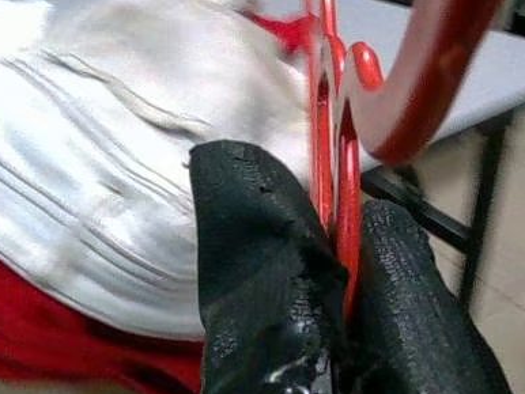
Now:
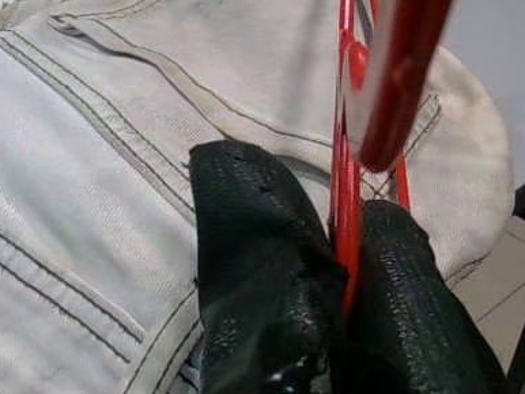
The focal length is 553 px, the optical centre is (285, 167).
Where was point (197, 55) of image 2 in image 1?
[139, 82]
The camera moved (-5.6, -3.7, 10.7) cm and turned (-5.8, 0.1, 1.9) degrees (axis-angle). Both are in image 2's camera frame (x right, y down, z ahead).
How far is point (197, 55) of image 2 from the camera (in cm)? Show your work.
Same point in image 1: (139, 82)
Lens distortion: small
Without the rotation = (139, 82) rotated by (5.8, -0.1, -1.9) degrees = (131, 29)
Disparity in x = 131 − 197 = -66 px
Pixels from centre = 131 − 285 = -154 px
Depth = (focal length × move right − pixels from centre × move ahead) / disparity = (553 × (-5.6) − (-154) × 10.7) / (-66) = (-3096.8 − (-1647.8)) / (-66) = -1449 / (-66) = 22.0 cm
